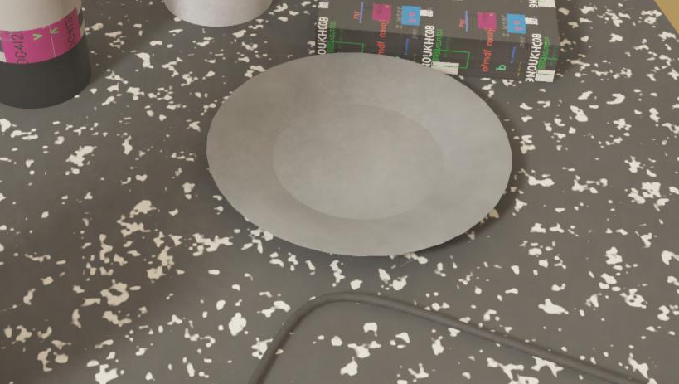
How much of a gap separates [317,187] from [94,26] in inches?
9.81

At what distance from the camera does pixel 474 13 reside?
78.1 centimetres

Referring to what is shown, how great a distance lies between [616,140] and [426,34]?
0.155m

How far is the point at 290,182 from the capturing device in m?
0.687

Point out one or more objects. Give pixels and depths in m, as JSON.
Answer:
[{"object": "plate", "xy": [359, 154], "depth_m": 0.710}]

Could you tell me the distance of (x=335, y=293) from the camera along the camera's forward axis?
2.028ft

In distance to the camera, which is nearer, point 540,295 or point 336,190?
point 540,295

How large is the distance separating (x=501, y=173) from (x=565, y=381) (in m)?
0.155

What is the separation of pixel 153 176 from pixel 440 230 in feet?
0.638

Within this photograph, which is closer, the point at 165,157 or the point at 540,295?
the point at 540,295

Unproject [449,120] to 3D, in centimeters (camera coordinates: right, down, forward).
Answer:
(7.7, -5.0, 73.0)

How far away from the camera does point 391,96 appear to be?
75.0cm

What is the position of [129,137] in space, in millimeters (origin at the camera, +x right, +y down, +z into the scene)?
(-144, -38, 719)

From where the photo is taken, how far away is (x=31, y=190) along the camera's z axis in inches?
26.68

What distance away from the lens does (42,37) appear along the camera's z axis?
2.294 ft

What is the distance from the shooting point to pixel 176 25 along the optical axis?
0.816 m

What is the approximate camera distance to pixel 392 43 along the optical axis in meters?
0.767

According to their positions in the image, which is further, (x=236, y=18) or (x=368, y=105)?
(x=236, y=18)
